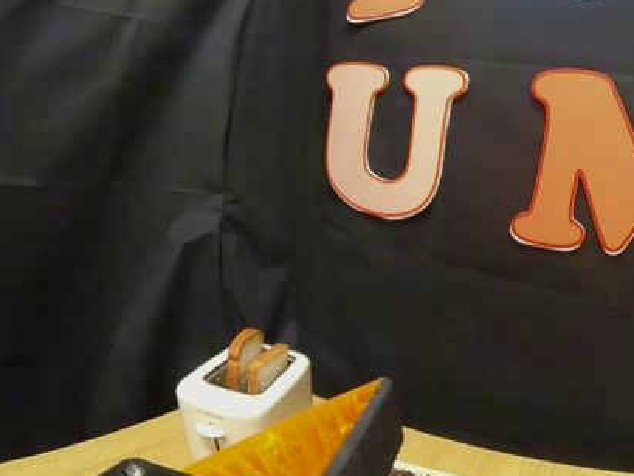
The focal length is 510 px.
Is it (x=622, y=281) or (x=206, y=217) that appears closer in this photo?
(x=622, y=281)

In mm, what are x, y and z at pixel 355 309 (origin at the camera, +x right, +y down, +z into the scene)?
(78, 176, 1107)

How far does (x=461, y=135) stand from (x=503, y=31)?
24.1 cm

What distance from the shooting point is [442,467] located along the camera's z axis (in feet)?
2.365

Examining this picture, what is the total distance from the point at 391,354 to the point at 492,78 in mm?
672

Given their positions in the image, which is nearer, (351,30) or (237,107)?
(351,30)

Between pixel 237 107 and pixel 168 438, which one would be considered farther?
pixel 237 107

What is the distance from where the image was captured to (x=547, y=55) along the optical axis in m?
0.768

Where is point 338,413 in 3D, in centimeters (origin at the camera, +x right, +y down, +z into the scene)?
(0.2, 5.8, 14.1)

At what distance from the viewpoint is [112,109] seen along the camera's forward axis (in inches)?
39.90

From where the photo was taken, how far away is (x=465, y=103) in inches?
34.52

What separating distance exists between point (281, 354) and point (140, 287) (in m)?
0.553

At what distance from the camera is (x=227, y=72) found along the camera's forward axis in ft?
3.808

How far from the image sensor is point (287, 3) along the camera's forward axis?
3.763ft

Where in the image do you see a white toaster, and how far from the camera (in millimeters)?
(242, 402), 601 millimeters

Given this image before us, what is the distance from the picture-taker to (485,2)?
842 mm

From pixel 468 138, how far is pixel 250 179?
21.21 inches

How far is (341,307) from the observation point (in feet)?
3.723
